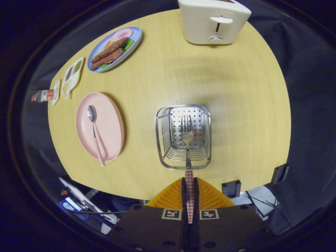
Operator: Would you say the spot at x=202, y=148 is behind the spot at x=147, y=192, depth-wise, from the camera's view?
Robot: no
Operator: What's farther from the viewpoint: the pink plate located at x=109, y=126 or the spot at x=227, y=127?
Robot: the pink plate located at x=109, y=126
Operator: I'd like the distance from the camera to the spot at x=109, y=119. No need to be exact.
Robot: 11 inches
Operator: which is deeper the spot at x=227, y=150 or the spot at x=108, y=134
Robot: the spot at x=108, y=134
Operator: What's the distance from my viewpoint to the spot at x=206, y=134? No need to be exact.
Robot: 9 inches
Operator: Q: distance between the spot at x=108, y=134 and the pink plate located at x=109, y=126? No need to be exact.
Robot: 1 inch
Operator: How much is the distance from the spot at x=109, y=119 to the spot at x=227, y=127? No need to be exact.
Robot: 12 inches
